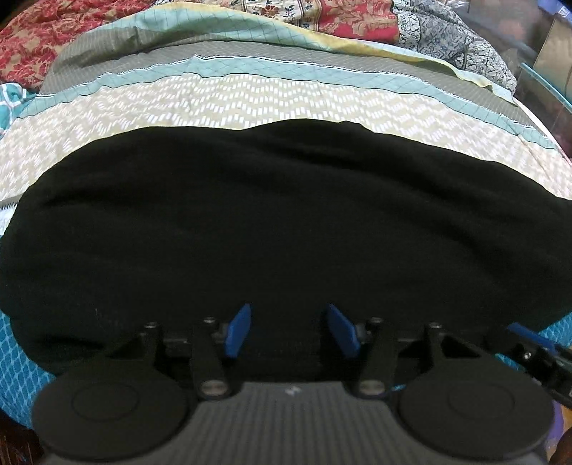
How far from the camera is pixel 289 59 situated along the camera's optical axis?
1.364 feet

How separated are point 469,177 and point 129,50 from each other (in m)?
0.74

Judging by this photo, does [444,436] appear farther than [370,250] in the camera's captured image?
No

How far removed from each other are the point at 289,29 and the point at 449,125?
1.262ft

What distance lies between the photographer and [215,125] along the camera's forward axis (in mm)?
272

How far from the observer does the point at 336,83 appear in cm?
37.5

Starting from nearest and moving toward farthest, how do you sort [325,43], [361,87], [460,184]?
[460,184]
[361,87]
[325,43]

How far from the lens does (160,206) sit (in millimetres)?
172

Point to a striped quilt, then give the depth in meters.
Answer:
(250, 92), 0.327 meters

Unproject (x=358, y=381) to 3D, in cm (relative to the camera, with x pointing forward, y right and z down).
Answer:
(6.0, 1.7, 3.5)

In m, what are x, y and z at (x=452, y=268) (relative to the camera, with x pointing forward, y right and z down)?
(0.169, 0.117, 0.017)

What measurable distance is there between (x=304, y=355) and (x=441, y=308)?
9.4cm

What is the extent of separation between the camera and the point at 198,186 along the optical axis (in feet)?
0.59

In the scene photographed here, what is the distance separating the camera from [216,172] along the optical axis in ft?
0.61

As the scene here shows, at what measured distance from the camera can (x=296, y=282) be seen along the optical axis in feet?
0.50

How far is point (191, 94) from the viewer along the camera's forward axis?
311 millimetres

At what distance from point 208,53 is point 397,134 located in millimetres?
396

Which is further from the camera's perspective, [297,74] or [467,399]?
[297,74]
